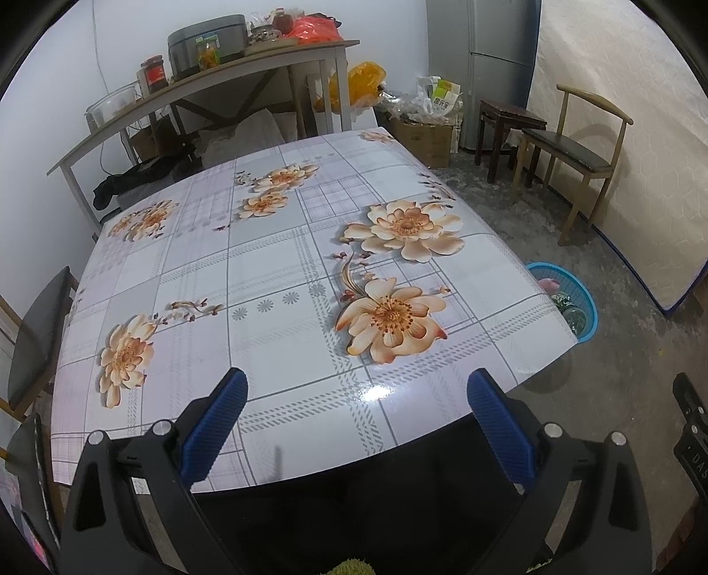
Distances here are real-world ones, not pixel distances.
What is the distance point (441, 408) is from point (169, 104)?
2.18m

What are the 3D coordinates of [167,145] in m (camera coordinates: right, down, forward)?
(-1.172, -0.958, 1.202)

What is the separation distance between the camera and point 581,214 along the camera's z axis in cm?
110.1

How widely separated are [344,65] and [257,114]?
0.70 meters

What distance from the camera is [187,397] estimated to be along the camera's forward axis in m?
0.18

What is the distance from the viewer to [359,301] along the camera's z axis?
0.755ft

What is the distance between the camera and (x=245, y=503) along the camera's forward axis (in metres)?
0.14

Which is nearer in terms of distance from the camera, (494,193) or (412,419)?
(412,419)

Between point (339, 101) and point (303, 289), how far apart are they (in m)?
0.77

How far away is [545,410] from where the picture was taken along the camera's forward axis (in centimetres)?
56.5

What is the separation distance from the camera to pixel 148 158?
1.13 metres

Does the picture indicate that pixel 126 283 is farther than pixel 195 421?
Yes

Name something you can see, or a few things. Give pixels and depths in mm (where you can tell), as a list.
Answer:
- flowered tablecloth (275, 274): 261 mm
- shelf table (199, 84)

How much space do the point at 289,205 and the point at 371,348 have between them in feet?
0.80

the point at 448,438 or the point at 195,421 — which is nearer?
the point at 195,421

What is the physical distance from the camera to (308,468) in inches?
5.80

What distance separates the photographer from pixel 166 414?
0.551 ft

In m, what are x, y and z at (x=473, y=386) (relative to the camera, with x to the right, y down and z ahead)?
(0.049, 0.036, 0.101)
